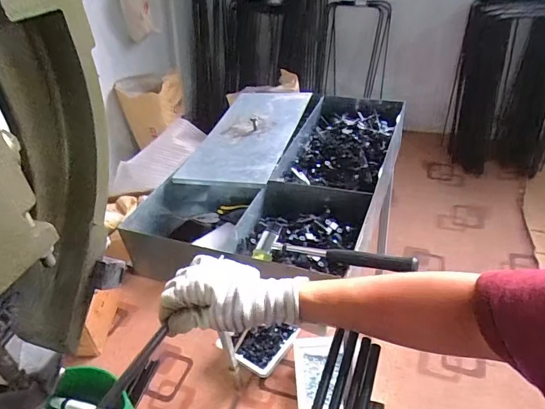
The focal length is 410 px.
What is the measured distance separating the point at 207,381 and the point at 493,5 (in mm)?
2146

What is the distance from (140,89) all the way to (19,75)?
96.20 inches

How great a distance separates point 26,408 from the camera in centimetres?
29.3

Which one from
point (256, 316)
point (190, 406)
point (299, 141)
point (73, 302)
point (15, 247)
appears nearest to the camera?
point (15, 247)

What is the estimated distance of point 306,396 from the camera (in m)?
1.353

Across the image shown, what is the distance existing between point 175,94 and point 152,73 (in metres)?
0.298

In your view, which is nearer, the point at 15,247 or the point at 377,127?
the point at 15,247

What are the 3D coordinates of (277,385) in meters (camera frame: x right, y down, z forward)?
(0.017, 0.631, 1.439)

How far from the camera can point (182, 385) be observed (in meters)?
1.475

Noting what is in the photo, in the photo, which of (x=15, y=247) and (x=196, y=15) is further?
(x=196, y=15)

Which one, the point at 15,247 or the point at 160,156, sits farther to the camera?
the point at 160,156

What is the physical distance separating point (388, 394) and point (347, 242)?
0.850m

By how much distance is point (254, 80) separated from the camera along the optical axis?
2.702m

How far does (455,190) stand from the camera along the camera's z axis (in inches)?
89.06

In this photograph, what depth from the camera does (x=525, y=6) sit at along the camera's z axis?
1.913 m

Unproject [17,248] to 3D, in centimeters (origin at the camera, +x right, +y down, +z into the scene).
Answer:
(-14.4, 2.5, 23.2)

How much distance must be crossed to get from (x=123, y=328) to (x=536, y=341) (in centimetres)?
165.6

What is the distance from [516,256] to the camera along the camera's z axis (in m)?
1.831

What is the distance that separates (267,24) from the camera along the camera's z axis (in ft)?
8.204

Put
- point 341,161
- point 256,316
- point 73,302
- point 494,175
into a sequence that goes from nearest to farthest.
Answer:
point 73,302, point 256,316, point 341,161, point 494,175

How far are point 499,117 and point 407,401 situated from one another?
1.651 meters

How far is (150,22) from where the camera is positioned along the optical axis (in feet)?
7.200

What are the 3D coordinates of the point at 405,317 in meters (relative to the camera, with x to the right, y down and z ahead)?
(0.123, 0.105, 0.383)
